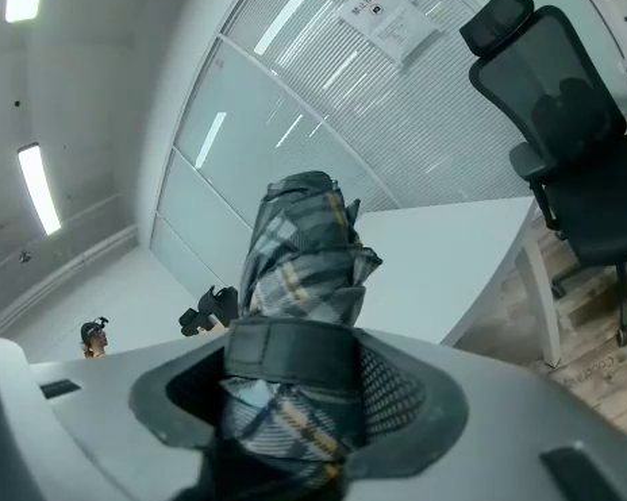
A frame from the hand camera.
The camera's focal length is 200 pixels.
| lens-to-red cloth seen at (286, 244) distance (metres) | Not in frame |
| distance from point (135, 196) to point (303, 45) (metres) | 2.65 |
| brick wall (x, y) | Not visible |
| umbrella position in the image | (300, 245) |
